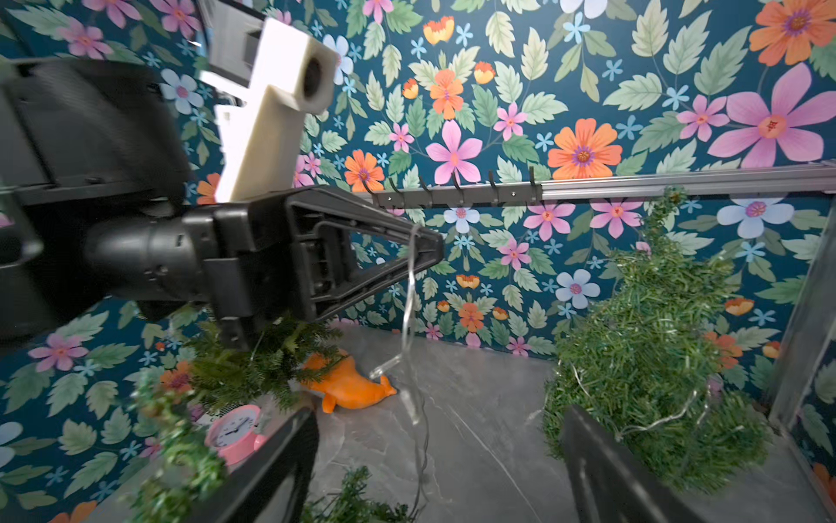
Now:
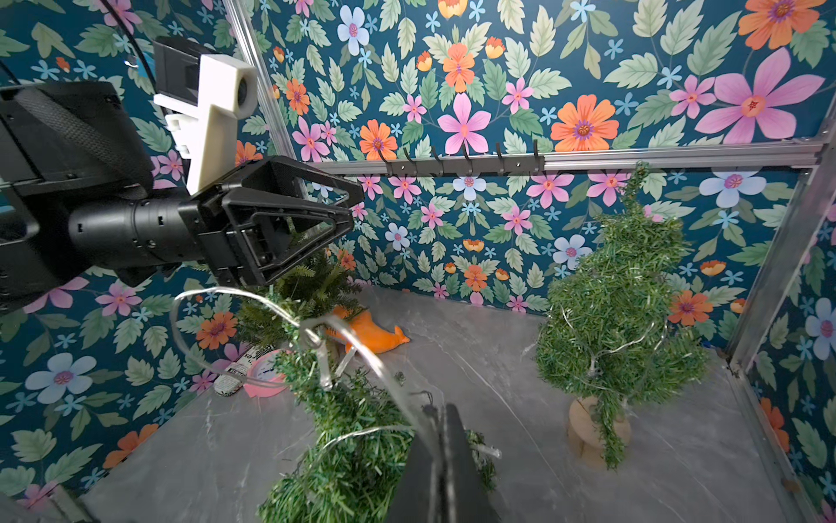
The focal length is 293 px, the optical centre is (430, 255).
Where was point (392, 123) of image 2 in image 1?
[378, 153]
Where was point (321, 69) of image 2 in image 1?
hidden
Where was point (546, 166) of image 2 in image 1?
[544, 195]
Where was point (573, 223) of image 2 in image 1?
[576, 256]
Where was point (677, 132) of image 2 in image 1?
[688, 157]
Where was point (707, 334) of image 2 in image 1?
[738, 382]
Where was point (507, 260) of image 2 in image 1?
[505, 297]
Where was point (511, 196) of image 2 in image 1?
[507, 228]
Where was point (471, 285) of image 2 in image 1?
[466, 325]
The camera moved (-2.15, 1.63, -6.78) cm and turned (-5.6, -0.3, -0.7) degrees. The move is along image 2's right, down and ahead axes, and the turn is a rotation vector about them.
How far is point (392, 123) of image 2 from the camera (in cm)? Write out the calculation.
Same point in image 1: (378, 153)
Lens distortion: small, but non-square pixels can throw off triangulation
Depth by eye ≈ 74.6 cm
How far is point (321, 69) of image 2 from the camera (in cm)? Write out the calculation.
Same point in image 1: hidden, so can't triangulate
Depth by eye ≈ 76.0 cm
